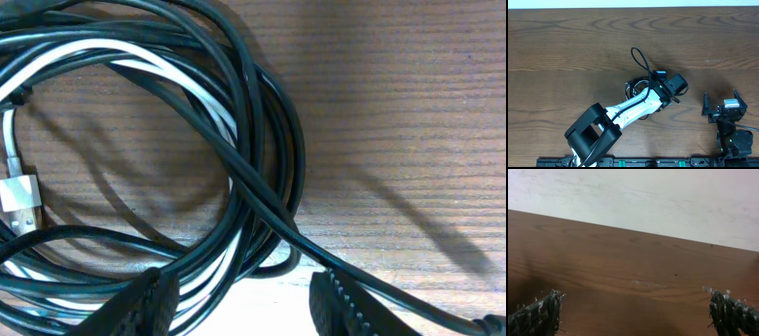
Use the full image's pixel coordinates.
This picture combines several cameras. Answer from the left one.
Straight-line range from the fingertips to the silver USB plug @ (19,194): 4 in.
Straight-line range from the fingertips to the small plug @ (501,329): 4 in.
